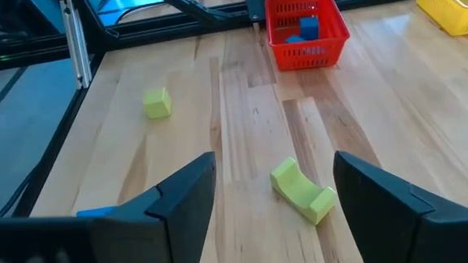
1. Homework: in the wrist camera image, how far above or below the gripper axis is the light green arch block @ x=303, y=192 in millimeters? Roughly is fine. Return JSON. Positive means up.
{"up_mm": -111}
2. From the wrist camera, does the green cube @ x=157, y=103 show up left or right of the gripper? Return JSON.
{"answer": "left"}
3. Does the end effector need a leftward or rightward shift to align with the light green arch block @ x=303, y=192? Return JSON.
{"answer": "right"}
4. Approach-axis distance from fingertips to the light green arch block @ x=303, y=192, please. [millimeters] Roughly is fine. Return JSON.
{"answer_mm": 129}
